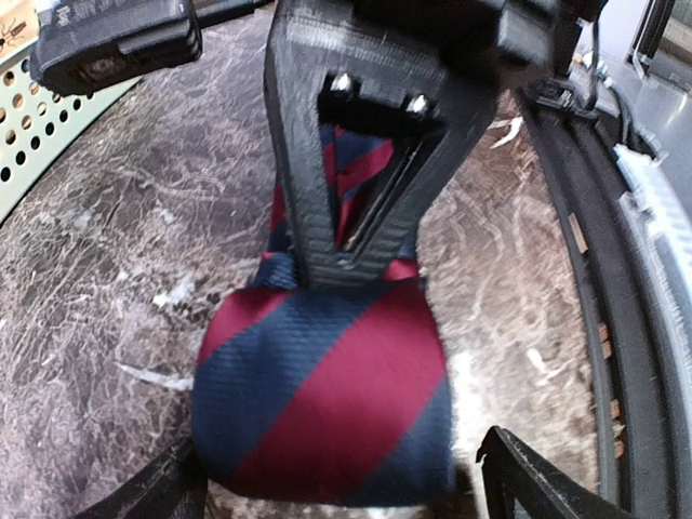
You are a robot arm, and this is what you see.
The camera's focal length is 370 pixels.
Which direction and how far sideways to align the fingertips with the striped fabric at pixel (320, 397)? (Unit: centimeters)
Left by 0.6 centimetres

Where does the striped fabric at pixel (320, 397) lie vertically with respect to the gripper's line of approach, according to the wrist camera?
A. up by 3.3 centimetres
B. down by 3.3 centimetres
A.

